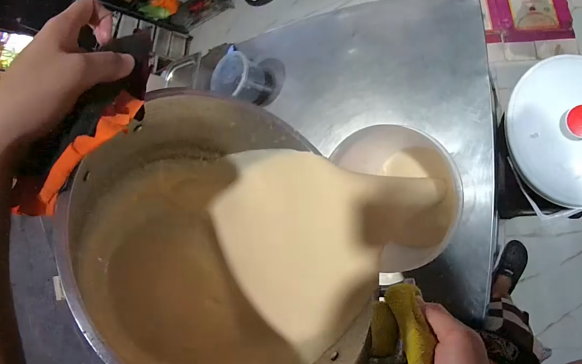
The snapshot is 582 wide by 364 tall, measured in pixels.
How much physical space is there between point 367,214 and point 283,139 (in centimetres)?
11.3

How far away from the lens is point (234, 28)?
1.859m

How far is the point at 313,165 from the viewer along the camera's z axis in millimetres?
327

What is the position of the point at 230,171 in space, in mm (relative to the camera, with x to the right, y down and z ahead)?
(-69, -13, 372)

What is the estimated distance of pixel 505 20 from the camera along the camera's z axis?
3.383ft

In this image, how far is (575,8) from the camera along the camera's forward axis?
0.826 metres

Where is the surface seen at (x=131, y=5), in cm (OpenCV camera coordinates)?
(-106.4, -110.7, 170.2)

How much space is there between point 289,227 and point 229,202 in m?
0.088

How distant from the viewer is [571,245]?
33.51 inches

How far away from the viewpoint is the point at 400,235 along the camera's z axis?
0.361 meters

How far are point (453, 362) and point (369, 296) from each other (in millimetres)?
110

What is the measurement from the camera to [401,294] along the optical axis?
0.786 ft

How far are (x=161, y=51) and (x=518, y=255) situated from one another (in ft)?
8.045

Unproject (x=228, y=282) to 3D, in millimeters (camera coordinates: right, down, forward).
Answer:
(-77, 119, 379)

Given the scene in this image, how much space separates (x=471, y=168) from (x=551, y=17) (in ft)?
3.587

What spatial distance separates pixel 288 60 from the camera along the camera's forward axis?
2.354 feet

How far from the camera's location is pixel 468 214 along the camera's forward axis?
0.477 metres
